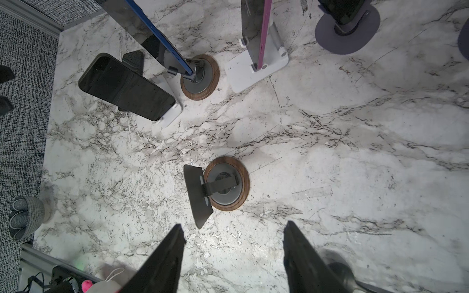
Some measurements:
If the dark phone at (x=342, y=9) stays put, which way does the white stand at (x=241, y=74) go to reach it, right or left? right
Look at the white stand at (x=241, y=74). Is the dark phone at (x=342, y=9) closer to the camera than that, or farther? closer
which way does the dark phone at (x=342, y=9) move in the image to get to the white stand at (x=241, y=74), up or down? down
